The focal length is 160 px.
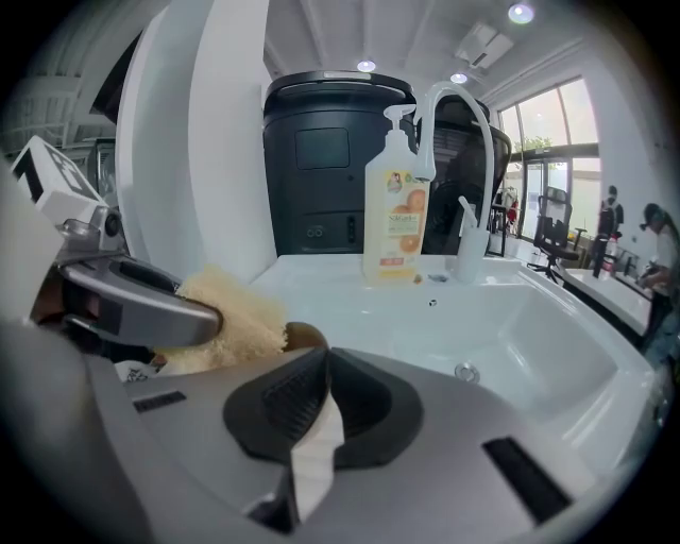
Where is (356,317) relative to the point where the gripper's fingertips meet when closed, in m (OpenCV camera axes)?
(0.049, 0.036, 0.192)

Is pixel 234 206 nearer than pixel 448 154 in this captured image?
Yes

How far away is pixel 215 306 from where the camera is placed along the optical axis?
0.093 metres

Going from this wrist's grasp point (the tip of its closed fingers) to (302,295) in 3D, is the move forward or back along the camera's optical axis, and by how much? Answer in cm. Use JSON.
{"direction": "forward", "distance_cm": 19.7}

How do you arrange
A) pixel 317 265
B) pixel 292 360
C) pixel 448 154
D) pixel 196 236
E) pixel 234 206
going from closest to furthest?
pixel 292 360
pixel 196 236
pixel 234 206
pixel 317 265
pixel 448 154

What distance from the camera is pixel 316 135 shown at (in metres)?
0.378

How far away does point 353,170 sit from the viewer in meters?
0.421

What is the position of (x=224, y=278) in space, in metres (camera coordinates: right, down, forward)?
(-0.085, 0.006, 0.111)

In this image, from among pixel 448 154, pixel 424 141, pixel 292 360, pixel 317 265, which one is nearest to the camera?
pixel 292 360

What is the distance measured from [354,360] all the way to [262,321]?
6.9cm

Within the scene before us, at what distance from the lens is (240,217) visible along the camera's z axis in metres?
0.292

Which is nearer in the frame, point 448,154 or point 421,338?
point 421,338

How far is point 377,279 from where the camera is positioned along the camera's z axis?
11.22 inches

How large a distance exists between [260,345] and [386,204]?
235 mm

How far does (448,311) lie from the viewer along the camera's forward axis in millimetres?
286

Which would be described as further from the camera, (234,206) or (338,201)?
(338,201)

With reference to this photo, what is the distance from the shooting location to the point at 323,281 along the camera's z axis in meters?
0.324

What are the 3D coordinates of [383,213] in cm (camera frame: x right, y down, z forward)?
(7.4, -8.8, 23.1)

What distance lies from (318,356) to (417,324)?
271mm

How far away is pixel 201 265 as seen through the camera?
213 millimetres

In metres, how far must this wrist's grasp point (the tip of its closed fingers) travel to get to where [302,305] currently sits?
0.199

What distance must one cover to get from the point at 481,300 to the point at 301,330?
37.8 cm

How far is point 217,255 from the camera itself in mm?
237

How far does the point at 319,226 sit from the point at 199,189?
339mm

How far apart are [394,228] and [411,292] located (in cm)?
13.2

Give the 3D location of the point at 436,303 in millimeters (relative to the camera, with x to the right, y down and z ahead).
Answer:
(205, 66, 288)

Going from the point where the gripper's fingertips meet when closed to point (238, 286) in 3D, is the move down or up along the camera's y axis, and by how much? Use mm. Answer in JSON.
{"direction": "up", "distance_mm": 41}
